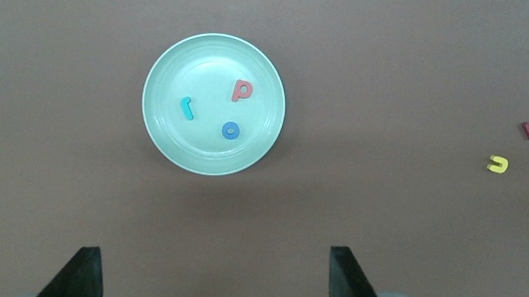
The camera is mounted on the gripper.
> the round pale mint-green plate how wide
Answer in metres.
About 0.196 metres.
